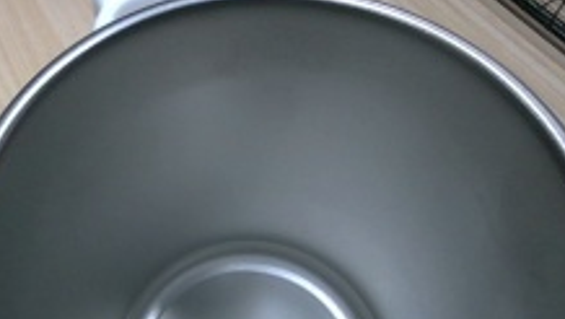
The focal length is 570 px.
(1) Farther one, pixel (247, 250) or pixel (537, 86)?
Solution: pixel (537, 86)
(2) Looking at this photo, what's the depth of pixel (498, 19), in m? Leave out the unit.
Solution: 0.250
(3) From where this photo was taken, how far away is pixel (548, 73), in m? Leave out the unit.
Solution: 0.234
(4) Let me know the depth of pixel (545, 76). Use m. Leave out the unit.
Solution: 0.233
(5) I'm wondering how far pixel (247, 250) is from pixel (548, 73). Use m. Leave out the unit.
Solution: 0.175
